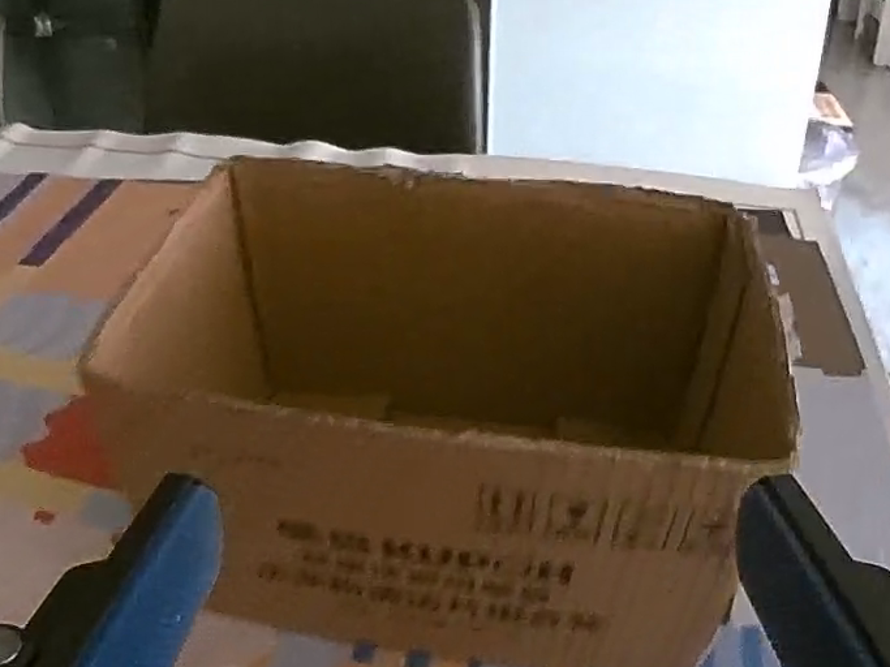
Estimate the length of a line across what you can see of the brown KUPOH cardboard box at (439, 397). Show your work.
Physical size ≈ 19.8 cm
Opposite edges: (417, 649), (459, 178)
Size in pixels = √((459 - 417)² + (649 - 178)²) = 473 px
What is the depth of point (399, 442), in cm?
22.4
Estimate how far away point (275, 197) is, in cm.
35.7
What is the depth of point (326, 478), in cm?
24.0
